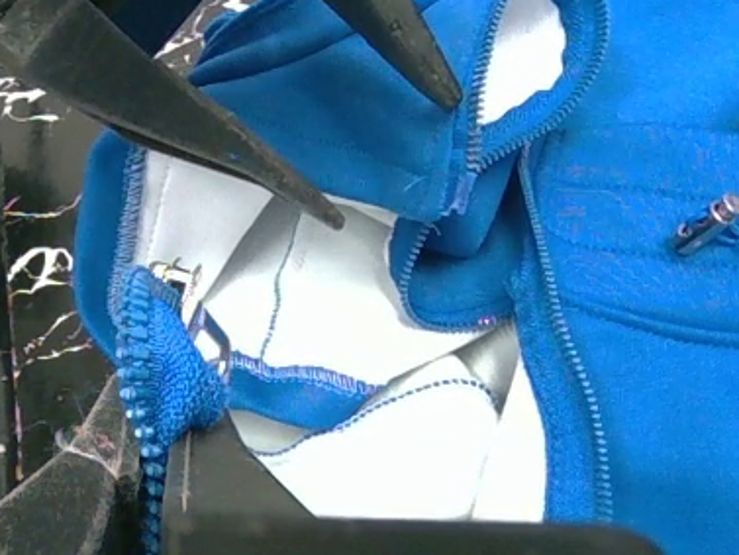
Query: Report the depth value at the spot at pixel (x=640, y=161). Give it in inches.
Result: 12.2 in
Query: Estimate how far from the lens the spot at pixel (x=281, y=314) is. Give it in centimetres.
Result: 32.8 cm
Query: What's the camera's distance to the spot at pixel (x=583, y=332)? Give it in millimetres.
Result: 296 mm
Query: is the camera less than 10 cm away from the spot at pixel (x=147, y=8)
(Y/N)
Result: N
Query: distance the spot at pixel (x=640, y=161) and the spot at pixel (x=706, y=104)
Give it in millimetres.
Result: 30 mm
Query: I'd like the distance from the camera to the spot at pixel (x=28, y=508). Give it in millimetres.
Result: 81 mm
